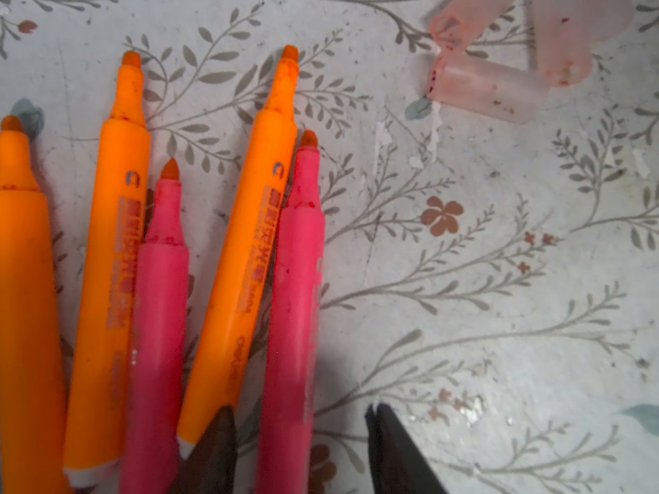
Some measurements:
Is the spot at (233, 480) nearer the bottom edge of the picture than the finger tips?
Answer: Yes.
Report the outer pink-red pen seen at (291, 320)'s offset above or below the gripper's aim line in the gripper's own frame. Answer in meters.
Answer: 0.024 m up.
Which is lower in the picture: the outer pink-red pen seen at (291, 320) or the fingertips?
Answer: The fingertips.
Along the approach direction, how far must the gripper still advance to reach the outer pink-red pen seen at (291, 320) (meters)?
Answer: 0.012 m.
